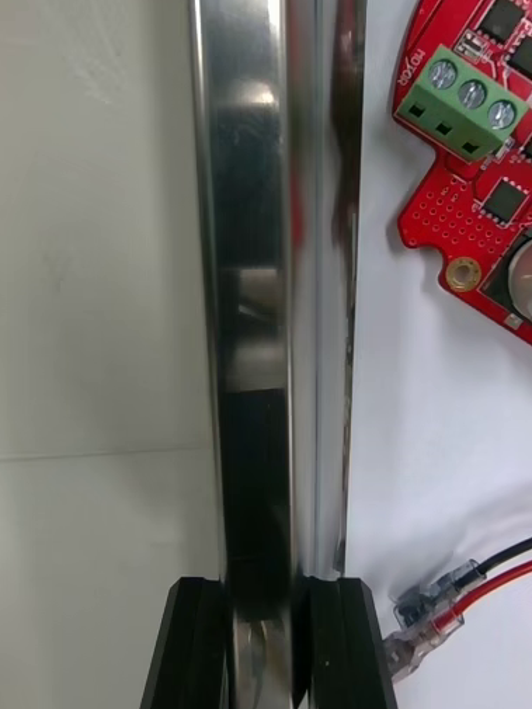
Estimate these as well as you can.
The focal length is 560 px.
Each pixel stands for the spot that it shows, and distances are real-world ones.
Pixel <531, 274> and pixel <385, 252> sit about 2.6 centimeters from each other.
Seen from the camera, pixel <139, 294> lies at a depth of 10.0 centimeters.
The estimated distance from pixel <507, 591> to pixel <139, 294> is 10.3 centimeters.
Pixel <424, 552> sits 12.0 centimeters from the camera.
